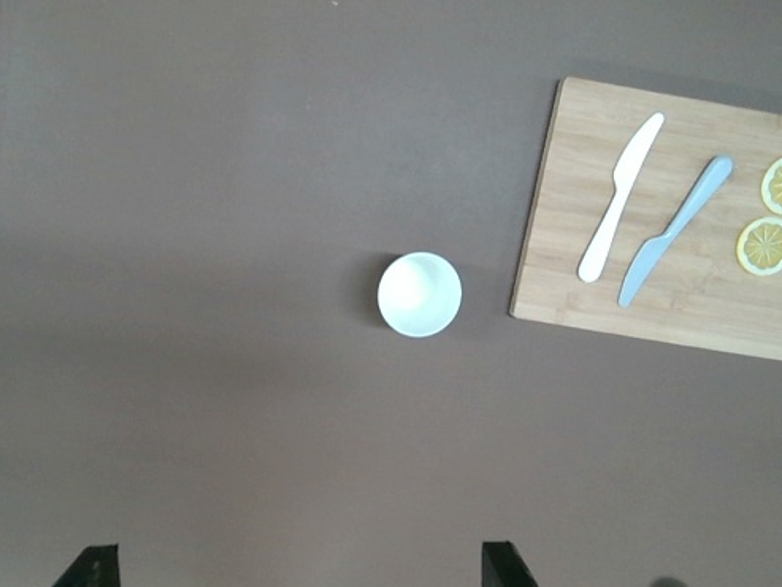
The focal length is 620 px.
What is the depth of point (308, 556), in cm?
69.6
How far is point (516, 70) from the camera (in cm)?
59.4
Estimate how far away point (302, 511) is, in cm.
68.5
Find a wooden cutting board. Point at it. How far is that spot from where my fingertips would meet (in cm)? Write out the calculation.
Where the fingertips would meet: at (300, 552), depth ≈ 16.4 cm
Wooden cutting board: at (698, 299), depth ≈ 63.0 cm
Ahead = object depth - fingertip depth = 63.0 - 16.4 = 46.6 cm
Right of the fingertips ≈ 38.0 cm
Down from the fingertips ≈ -9.1 cm
Straight-line distance = √(ahead² + right² + down²) = √(46.6² + 38.0² + (-9.1)²) = 60.8 cm
